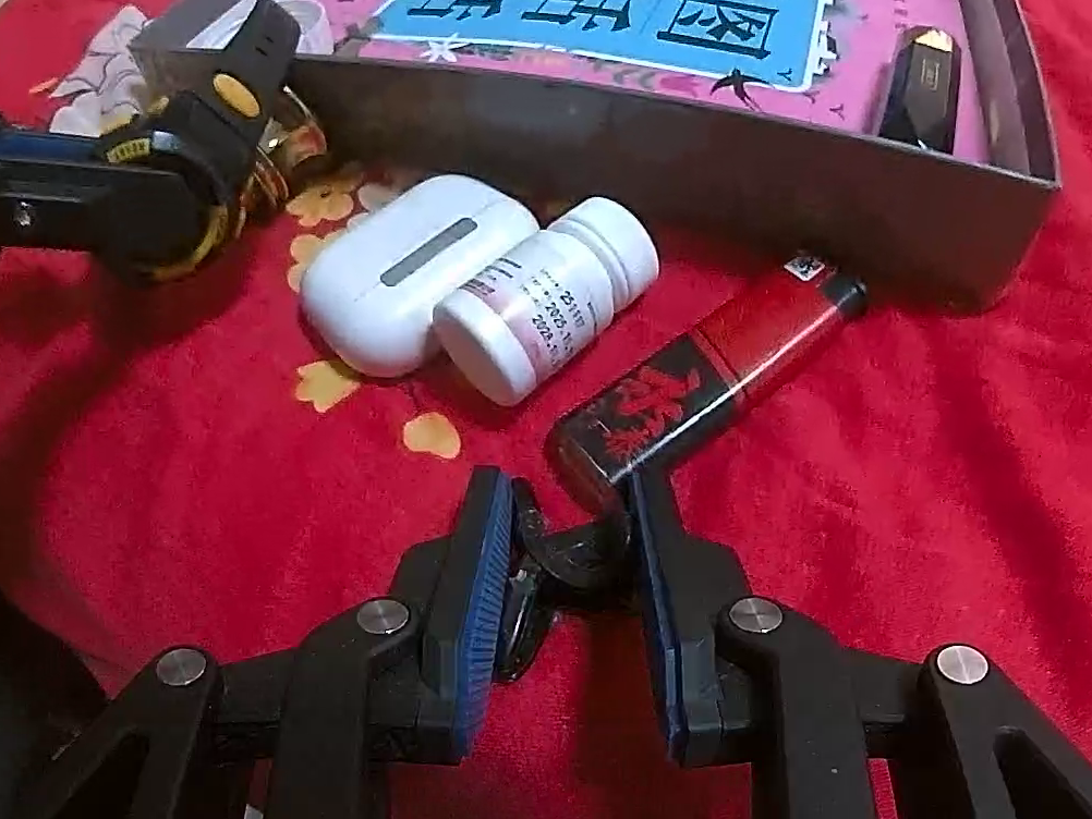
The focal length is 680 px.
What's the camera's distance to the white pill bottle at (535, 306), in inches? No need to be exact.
5 in.
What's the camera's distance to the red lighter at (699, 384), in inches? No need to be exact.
5 in.
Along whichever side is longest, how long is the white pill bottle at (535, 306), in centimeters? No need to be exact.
5 cm.
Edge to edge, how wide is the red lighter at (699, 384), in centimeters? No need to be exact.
2 cm.
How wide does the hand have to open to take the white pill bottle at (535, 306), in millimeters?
25 mm.
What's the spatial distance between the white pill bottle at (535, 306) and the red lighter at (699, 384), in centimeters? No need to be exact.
4 cm.
